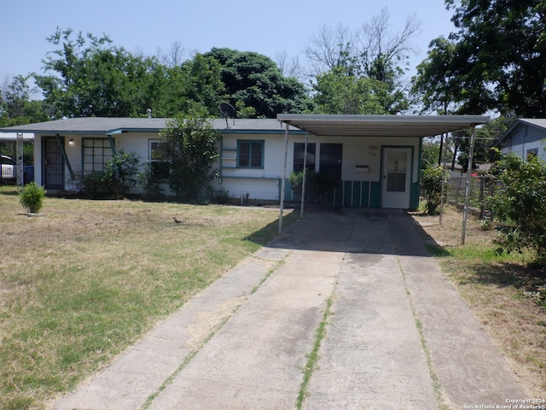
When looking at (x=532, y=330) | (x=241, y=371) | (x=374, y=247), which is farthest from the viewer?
(x=374, y=247)

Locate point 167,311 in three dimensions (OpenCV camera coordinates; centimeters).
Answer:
(-113, 114, 500)

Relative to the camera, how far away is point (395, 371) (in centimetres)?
379

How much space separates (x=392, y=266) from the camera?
7508 millimetres

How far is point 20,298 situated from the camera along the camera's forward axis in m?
5.10

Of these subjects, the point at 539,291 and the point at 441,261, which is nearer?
the point at 539,291

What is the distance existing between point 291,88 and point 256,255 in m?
27.4

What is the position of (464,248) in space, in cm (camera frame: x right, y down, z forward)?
(360, 83, 879)

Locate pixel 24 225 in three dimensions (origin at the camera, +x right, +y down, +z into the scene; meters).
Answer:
(-5.27, 0.44, 9.91)

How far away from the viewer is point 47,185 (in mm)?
18594

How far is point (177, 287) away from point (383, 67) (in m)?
37.0

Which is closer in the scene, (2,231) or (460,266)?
(460,266)

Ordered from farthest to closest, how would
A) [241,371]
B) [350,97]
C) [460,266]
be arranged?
1. [350,97]
2. [460,266]
3. [241,371]

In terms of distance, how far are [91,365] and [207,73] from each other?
98.1ft

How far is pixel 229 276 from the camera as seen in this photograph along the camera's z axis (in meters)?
6.51

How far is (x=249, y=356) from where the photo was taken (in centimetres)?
402

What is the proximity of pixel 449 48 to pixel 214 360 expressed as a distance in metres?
24.3

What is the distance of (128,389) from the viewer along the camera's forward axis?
3412 millimetres

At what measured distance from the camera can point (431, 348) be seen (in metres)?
4.27

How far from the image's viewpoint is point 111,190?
16594 millimetres

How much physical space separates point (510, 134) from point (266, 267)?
18096mm

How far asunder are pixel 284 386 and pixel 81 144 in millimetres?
16566

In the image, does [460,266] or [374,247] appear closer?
[460,266]
